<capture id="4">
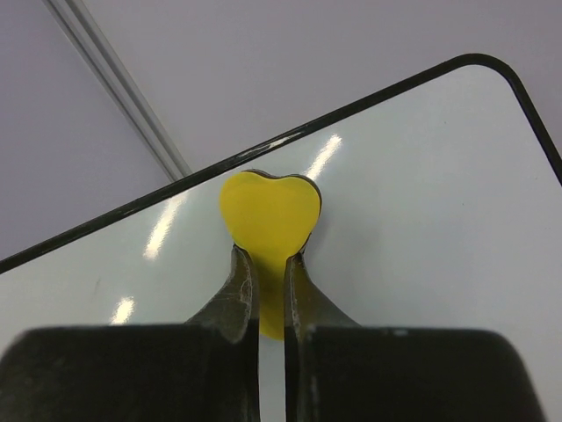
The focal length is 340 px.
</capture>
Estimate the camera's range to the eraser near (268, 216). 5.1 inches
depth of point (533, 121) 6.8 inches
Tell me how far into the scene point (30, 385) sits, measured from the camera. 1.2 inches
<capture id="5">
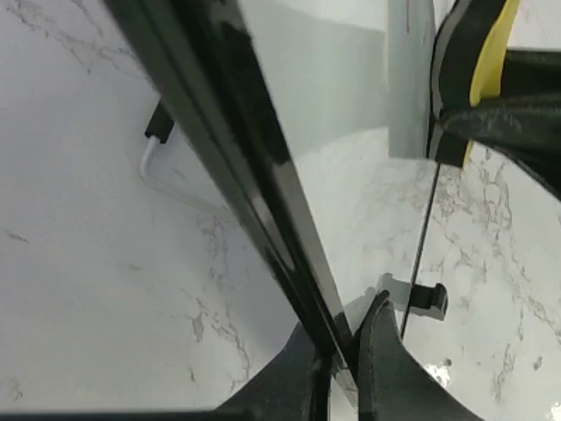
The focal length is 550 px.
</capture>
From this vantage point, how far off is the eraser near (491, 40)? 6.3 inches
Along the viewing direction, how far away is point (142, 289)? 9.8 inches
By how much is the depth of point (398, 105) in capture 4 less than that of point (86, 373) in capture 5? 2.3 inches
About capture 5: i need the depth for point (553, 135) 7.1 inches
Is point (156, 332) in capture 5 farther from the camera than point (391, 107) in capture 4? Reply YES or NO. YES
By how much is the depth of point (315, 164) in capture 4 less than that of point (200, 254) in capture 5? 3.6 inches
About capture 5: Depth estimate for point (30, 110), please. 9.7 inches
